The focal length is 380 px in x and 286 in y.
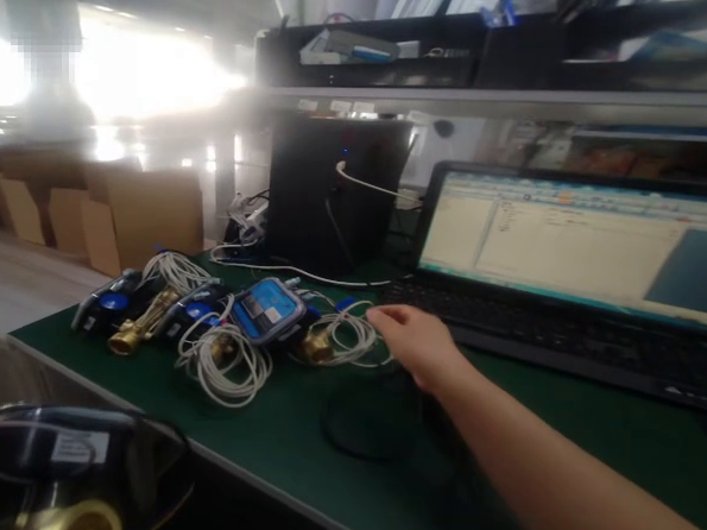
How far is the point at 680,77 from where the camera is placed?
48.3cm

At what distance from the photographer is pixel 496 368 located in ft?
1.949

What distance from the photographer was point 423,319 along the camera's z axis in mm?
420

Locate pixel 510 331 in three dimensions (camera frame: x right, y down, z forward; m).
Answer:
(0.227, 0.127, 0.656)

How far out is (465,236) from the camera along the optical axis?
0.666m

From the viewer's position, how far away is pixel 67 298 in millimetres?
594

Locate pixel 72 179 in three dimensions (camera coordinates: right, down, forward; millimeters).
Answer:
(-608, -242, 692)

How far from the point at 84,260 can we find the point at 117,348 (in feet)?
1.434

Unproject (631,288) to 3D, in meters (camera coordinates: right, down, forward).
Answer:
(0.382, 0.036, 0.639)

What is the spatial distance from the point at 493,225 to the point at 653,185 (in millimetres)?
198

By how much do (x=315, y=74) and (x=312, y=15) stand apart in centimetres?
13.3

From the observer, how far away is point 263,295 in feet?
1.789

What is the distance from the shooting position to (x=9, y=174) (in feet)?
2.330

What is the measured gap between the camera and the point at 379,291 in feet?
2.347

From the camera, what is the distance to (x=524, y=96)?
0.541 meters
